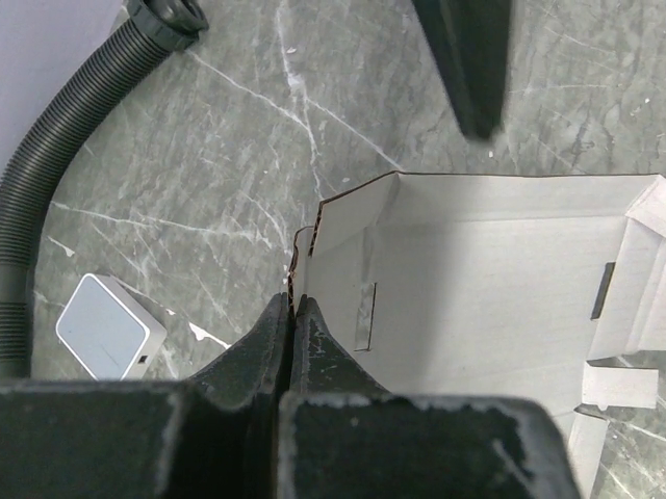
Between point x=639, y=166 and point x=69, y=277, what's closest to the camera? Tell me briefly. Pretty sure it's point x=639, y=166.
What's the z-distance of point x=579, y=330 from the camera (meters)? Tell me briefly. About 0.219 meters.
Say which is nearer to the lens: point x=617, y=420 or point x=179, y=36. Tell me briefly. Point x=617, y=420 is in front.
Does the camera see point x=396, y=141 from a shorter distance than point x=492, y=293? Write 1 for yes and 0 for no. 0
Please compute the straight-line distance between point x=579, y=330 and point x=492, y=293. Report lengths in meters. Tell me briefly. It's about 0.059 meters.
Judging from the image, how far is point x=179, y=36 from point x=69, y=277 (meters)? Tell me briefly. That's roughly 0.268 meters.
